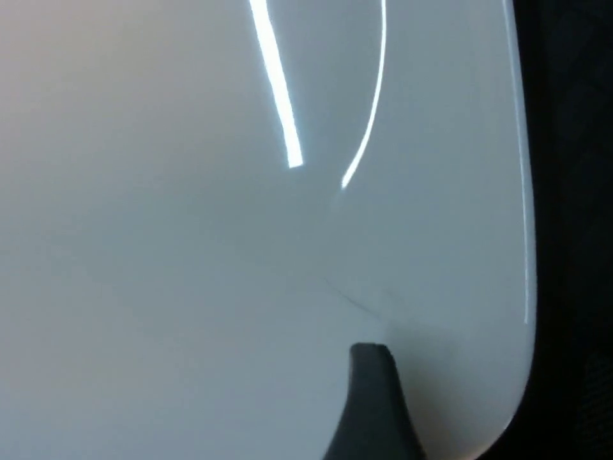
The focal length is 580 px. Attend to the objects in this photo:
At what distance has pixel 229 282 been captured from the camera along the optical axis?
0.152 m

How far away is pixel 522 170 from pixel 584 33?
2.9cm

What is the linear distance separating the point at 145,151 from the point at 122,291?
0.131ft

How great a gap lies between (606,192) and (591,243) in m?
0.011

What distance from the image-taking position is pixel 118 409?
0.527ft

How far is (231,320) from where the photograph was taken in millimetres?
153

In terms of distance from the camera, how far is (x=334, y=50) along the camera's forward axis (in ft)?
0.442

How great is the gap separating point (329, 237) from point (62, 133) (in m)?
0.079

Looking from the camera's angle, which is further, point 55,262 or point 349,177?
point 55,262

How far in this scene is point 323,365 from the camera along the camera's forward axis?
0.480ft

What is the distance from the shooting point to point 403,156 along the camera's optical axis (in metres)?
0.136

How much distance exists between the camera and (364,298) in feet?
0.470

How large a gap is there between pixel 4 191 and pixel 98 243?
3.3 centimetres

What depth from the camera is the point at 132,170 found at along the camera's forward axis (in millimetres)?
155

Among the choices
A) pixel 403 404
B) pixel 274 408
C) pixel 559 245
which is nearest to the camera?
pixel 403 404

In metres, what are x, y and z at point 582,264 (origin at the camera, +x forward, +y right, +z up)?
(0.127, 0.059, -0.007)

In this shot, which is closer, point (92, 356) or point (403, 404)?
point (403, 404)

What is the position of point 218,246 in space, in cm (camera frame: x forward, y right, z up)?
(15.2, -2.3, -0.4)

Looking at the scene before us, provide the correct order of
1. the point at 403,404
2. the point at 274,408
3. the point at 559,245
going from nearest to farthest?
1. the point at 403,404
2. the point at 559,245
3. the point at 274,408

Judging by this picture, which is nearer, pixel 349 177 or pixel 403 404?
pixel 403 404

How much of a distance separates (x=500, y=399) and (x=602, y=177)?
0.174 feet

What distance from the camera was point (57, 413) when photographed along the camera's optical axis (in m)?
0.164

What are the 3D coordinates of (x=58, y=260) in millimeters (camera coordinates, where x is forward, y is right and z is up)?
(164, -72, -9)
